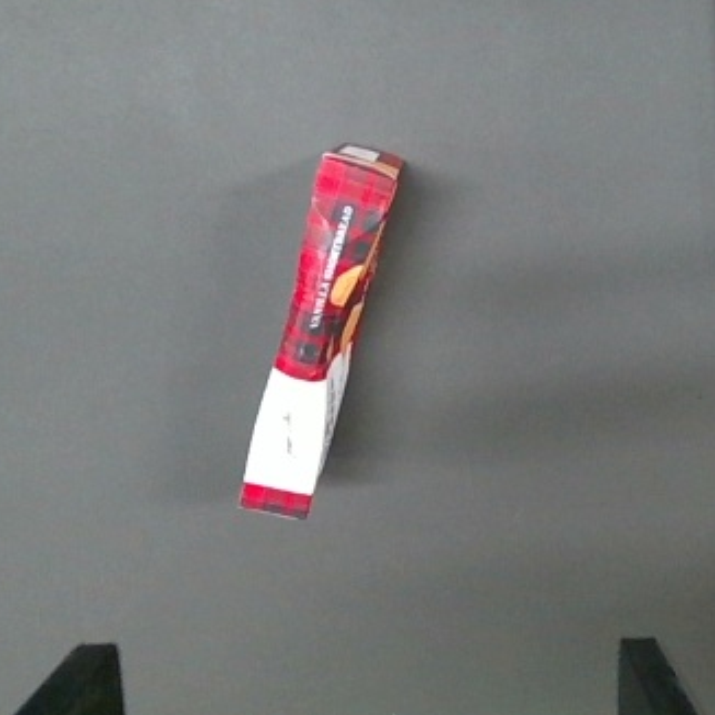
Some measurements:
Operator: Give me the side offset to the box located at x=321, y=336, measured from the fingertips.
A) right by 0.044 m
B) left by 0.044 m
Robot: B)
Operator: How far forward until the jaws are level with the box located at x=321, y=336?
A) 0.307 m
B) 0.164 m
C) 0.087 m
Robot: A)
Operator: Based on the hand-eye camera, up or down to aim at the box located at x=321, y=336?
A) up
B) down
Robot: A)
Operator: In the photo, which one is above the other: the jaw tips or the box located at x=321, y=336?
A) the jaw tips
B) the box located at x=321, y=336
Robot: B)
